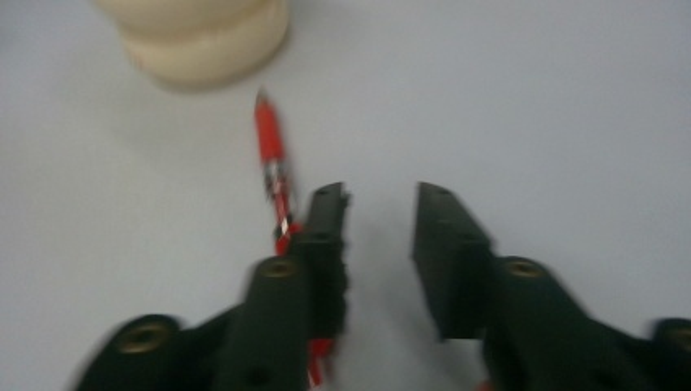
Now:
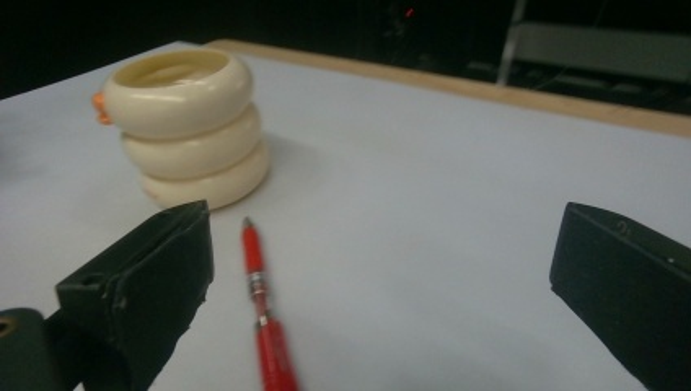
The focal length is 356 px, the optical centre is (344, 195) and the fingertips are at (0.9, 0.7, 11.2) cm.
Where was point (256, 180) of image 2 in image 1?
[272, 41]
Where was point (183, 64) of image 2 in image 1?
out of view
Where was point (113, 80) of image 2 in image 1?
out of view
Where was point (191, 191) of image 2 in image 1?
[187, 57]
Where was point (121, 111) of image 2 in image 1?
out of view
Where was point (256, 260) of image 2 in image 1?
[273, 146]
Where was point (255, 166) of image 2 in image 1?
[269, 24]
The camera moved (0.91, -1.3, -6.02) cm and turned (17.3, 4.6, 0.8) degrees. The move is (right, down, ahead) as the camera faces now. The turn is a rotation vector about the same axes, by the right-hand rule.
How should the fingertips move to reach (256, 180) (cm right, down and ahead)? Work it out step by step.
In image 1: (272, 41)
Lens distortion: small
Corrected for the turn = (272, 41) rotated by (-17.3, -4.6, -0.8) degrees = (247, 156)
Shift in y = 156 − 180 = -24 px
Pixels from centre = 156 − 195 = -39 px
Depth = (focal length × move down − pixels from centre × move ahead) / shift = (356 × (-1.3) − (-39) × (-6.02)) / (-24) = (-462.8 − 234.78) / (-24) = -697.58 / (-24) = 29.1 cm
Right of the camera = (x − centre x) × depth / focal length = (256 − 344) × 29.1 / 356 = -7.2 cm
Down from the camera = (y − centre y) × depth / focal length = (180 − 195) × 29.1 / 356 = -1.2 cm
From the fingertips = (right, down, depth) − fingertips = (-7.2, -1.2, 29.1) − (0.9, 0.7, 11.2) = (-8.1, -1.9, 17.9) cm
Would the fingertips close on that exact spot? no
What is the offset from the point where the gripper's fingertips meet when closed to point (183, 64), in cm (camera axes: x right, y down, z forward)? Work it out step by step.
In image 1: out of view, so can't triangulate
Depth by eye ≈ 28.4 cm
Right of the camera ≈ -13.0 cm
Down from the camera ≈ -10.6 cm
From the fingertips = (right, down, depth) − fingertips = (-13.0, -10.6, 28.4) − (0.9, 0.7, 11.2) = (-13.9, -11.3, 17.2) cm
Would the fingertips close on that exact spot? no
